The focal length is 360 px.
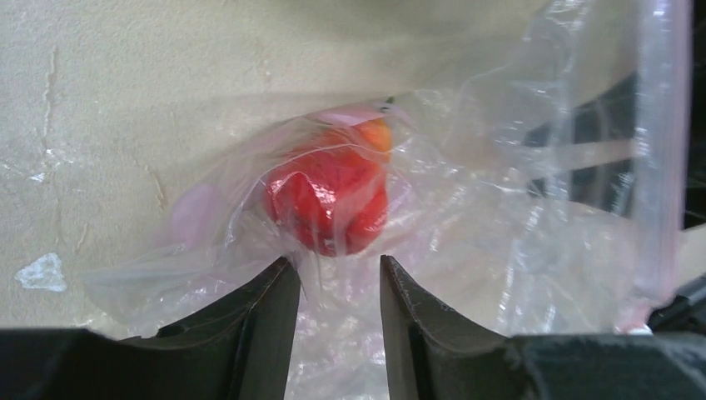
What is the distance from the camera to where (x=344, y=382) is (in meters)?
0.230

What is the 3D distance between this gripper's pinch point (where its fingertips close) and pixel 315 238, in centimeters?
1.7

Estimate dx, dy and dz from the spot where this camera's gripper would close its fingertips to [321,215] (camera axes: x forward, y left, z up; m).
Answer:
(0.005, 0.008, 0.019)

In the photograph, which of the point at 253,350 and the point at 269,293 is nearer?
the point at 253,350

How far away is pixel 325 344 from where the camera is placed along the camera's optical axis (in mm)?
221

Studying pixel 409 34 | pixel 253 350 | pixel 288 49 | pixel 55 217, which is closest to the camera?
pixel 253 350

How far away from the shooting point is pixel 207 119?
0.174 metres

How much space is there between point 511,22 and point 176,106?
0.227 metres

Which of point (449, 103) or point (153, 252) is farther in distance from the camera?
point (449, 103)

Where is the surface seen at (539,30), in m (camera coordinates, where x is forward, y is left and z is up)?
(0.260, -0.133, 0.125)

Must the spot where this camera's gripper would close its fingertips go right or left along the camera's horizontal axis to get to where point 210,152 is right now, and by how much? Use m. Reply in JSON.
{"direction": "left", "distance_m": 0.066}

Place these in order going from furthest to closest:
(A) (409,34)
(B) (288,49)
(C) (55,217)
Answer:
(A) (409,34) → (B) (288,49) → (C) (55,217)

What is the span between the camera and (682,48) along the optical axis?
0.155m

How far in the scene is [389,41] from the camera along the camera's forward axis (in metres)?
0.212

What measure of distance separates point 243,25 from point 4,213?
131 millimetres

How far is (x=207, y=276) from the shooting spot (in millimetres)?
182

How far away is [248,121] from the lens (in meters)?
0.183

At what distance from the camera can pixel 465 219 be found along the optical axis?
0.831ft

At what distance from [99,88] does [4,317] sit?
104 millimetres

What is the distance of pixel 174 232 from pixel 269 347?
0.356 ft

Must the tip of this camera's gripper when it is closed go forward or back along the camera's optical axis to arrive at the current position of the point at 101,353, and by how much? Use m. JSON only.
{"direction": "back", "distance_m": 0.112}

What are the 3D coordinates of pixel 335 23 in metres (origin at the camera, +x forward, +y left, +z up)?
(0.196, 0.012, 0.097)

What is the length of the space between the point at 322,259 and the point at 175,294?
0.257 ft

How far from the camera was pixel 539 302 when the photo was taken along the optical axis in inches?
11.84

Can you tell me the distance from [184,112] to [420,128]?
0.136 m

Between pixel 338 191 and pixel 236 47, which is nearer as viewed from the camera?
pixel 338 191

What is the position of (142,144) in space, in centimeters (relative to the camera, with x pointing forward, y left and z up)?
(16.4, 9.9, 2.6)
